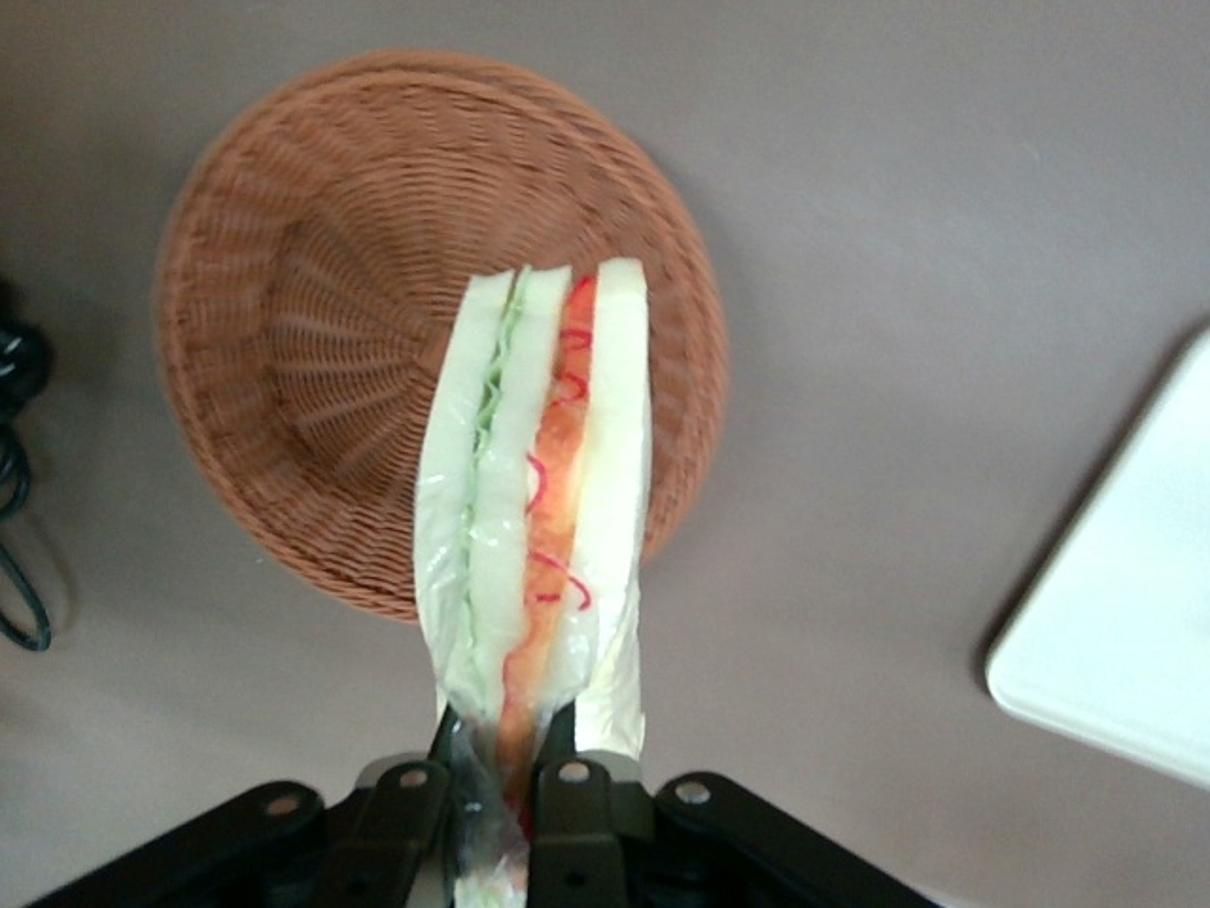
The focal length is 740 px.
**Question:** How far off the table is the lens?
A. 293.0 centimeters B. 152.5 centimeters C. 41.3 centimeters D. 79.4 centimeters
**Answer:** C.

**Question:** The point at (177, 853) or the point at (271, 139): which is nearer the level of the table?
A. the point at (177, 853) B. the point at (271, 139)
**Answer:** B.

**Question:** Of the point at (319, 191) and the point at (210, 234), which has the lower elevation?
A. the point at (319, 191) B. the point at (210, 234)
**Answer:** A.

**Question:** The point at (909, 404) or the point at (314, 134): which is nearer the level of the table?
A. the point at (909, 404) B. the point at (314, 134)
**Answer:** A.

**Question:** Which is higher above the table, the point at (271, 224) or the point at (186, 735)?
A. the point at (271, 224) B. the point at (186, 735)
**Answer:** A.

